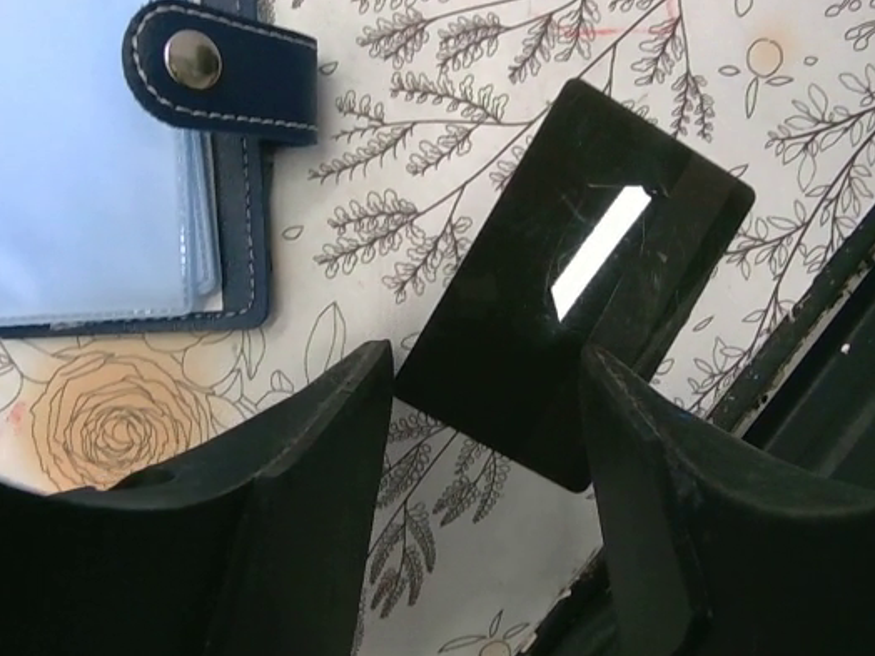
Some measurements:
gripper tip distance to the card holder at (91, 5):
11.0 centimetres
